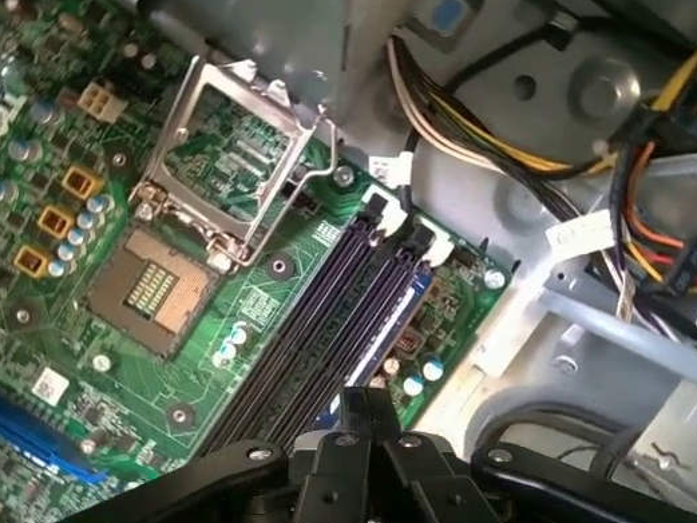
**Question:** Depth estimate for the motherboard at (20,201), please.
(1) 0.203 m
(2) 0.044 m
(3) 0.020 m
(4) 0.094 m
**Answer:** (1) 0.203 m

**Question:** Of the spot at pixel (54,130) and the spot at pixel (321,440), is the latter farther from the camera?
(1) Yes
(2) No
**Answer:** (2) No

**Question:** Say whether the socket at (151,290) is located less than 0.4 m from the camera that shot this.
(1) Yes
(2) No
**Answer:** (1) Yes

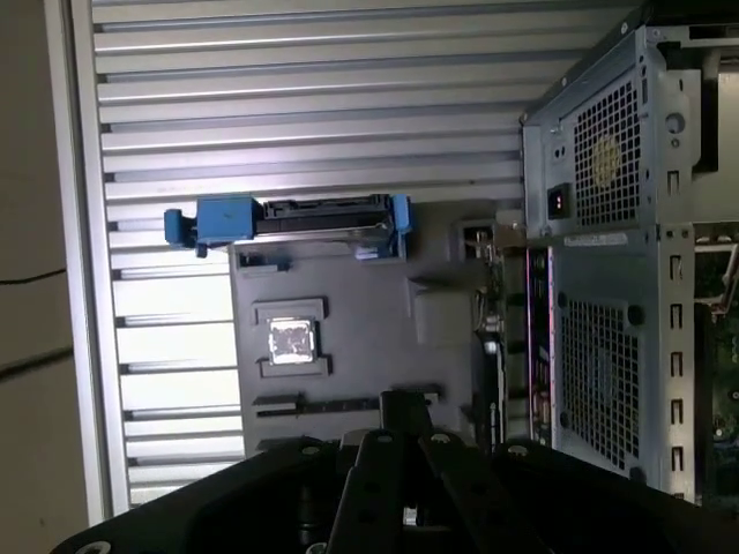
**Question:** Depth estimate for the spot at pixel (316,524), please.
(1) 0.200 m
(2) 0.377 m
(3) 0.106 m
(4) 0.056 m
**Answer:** (3) 0.106 m

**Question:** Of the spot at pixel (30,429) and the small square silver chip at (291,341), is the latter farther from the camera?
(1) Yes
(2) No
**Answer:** (2) No

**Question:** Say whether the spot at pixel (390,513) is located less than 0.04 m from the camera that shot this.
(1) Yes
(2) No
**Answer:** (2) No

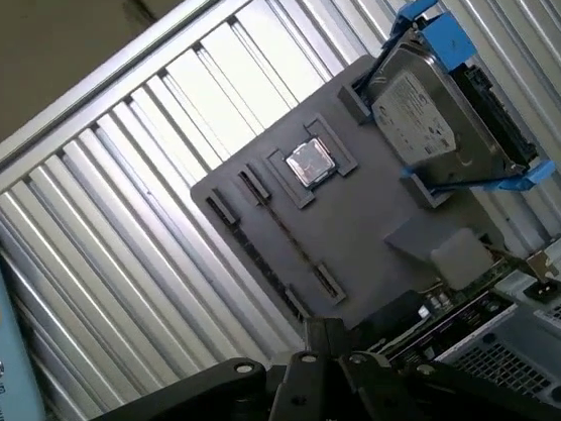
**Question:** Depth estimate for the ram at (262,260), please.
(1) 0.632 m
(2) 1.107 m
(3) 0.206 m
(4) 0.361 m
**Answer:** (4) 0.361 m

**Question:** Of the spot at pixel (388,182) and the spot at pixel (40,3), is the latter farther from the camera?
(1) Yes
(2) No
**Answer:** (1) Yes

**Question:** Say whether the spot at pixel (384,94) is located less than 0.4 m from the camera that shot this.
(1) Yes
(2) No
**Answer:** (1) Yes

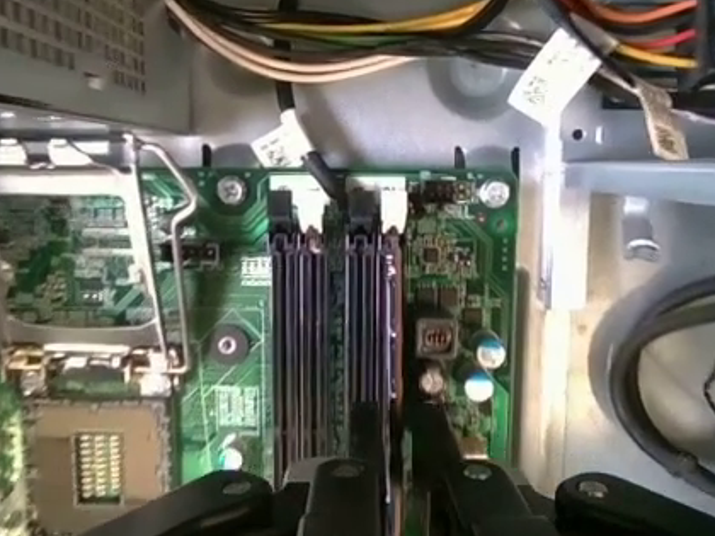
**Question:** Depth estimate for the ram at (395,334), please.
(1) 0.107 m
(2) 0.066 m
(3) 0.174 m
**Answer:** (3) 0.174 m

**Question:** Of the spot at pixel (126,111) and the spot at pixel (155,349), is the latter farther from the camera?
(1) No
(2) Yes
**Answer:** (2) Yes

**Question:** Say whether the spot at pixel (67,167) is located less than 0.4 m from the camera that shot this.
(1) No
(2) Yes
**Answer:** (2) Yes

